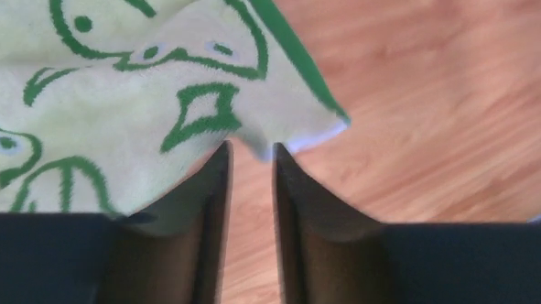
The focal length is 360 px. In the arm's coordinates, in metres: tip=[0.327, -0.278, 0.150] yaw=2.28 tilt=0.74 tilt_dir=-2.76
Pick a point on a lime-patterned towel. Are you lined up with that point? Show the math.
Lime-patterned towel: at (123, 45)
Going straight down, the gripper lands at: (204, 102)
Offset right in the picture: about -0.056 m
Offset up in the picture: about 0.043 m
Picture right, in the arm's axes = (cos(yaw), sin(yaw)) = (cos(2.28), sin(2.28)) = (-0.651, 0.759)
Picture up, in the arm's axes = (-sin(yaw), cos(yaw)) = (-0.759, -0.651)
Move = offset right * picture right + offset up * picture up = -0.056 * (-0.651, 0.759) + 0.043 * (-0.759, -0.651) = (0.004, -0.070) m
Target = tip + move = (0.327, -0.278) + (0.004, -0.070) = (0.331, -0.348) m
Distance to move = sqrt(0.004^2 + (-0.070)^2) = 0.070 m
Lined up (within 0.02 m)? 0.070 >= 0.02, so no
